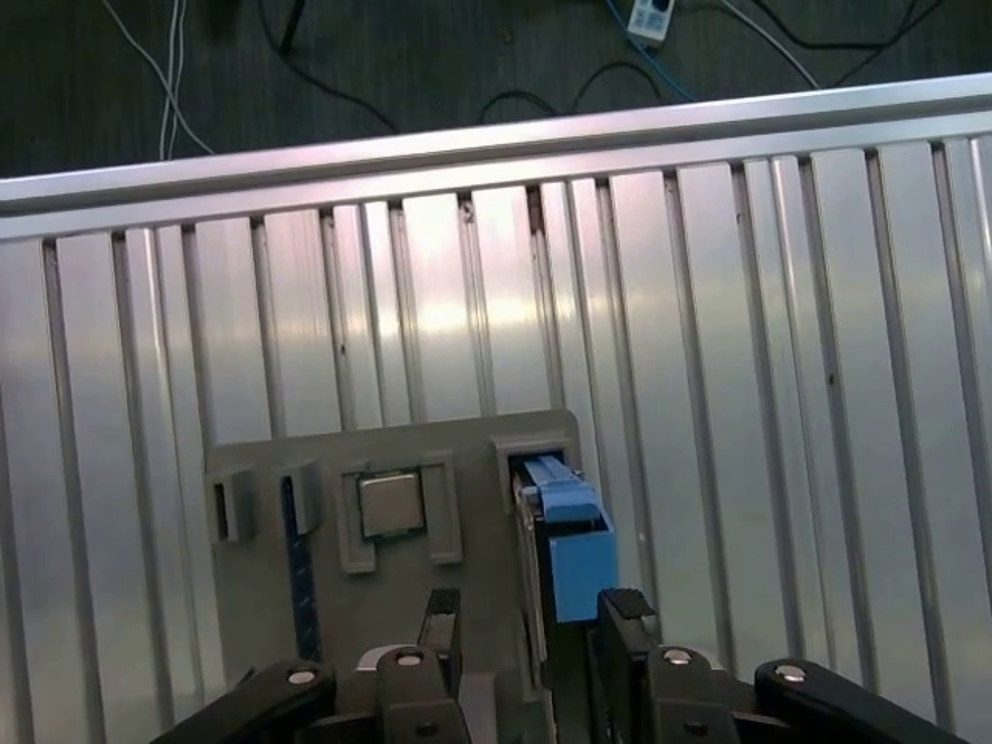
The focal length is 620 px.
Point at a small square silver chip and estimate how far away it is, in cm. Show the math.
Pixel: (388, 506)
Opposite edges: (388, 473), (394, 535)
Size in the image = √((394 - 388)² + (535 - 473)²) = 62 px
True size ≈ 3.3 cm
Distance = focal length × true size / size in the image = 620 × 3.3 / 62 = 33.0 cm
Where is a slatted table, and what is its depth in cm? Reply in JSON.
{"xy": [698, 357], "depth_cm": 35.6}
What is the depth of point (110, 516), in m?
0.346
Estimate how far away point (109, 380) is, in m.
0.349
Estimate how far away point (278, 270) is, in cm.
35.2
